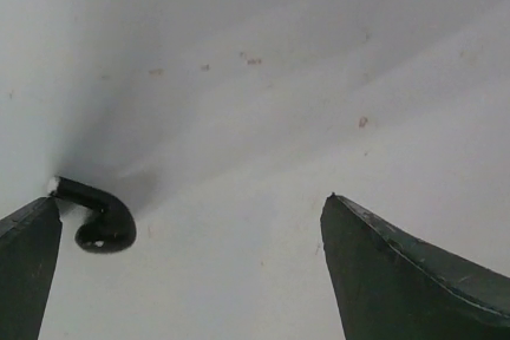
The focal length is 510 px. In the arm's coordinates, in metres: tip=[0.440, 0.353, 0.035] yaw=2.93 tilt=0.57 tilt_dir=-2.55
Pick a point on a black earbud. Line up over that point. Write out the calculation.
Black earbud: pixel (108, 231)
Going straight down, the gripper lands at: (168, 177)
Gap right in the picture ~ -0.022 m
Gap up in the picture ~ -0.014 m
Picture right, in the arm's axes = (cos(yaw), sin(yaw)) = (cos(2.93), sin(2.93)) = (-0.978, 0.210)
Picture up, in the arm's axes = (-sin(yaw), cos(yaw)) = (-0.210, -0.978)
Move = gap right * picture right + gap up * picture up = -0.022 * (-0.978, 0.210) + (-0.014) * (-0.210, -0.978) = (0.024, 0.009) m
New position = tip + move = (0.440, 0.353) + (0.024, 0.009) = (0.464, 0.362) m
Distance to move = sqrt(0.024**2 + 0.009**2) = 0.026 m
Lined up before the move (within 0.02 m)? 0.026 >= 0.02, so no
